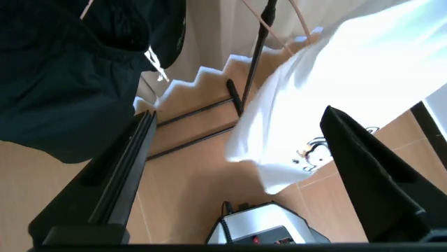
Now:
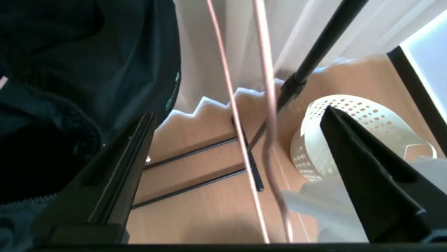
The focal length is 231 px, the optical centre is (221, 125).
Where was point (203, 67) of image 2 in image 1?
[200, 31]
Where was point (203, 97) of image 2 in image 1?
[201, 67]
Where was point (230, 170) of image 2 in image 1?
[226, 126]
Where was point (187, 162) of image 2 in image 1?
[189, 121]
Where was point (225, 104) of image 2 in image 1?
[221, 70]
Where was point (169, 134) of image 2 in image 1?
[172, 99]
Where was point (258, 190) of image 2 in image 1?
hidden
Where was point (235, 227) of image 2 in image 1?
[232, 174]
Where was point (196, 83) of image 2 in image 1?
[194, 48]
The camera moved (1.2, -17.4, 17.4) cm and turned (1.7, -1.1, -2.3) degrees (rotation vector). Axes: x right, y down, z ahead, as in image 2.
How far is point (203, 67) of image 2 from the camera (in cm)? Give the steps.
Same point in image 1: (200, 31)
Lens distortion: small
With the camera's turn undone = (200, 31) rotated by (-1.7, 1.1, 2.3) degrees = (208, 38)
Disparity in y = 38 - 67 = -29 px
Pixels from centre = 38 - 125 = -87 px
Depth = (focal length * move down - pixels from centre * move ahead) / disparity = (231 * (-17.4) - (-87) * 17.4) / (-29) = (-4019.4 - (-1513.8)) / (-29) = -2505.6 / (-29) = 86.4 cm
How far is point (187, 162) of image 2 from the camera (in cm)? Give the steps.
Same point in image 1: (189, 121)
Lens distortion: small
With the camera's turn undone = (189, 121) rotated by (-1.7, 1.1, 2.3) degrees = (194, 127)
Disparity in y = 127 - 162 = -35 px
Pixels from centre = 127 - 125 = 2 px
Depth = (focal length * move down - pixels from centre * move ahead) / disparity = (231 * (-17.4) - 2 * 17.4) / (-35) = (-4019.4 - 34.8) / (-35) = -4054.2 / (-35) = 115.8 cm
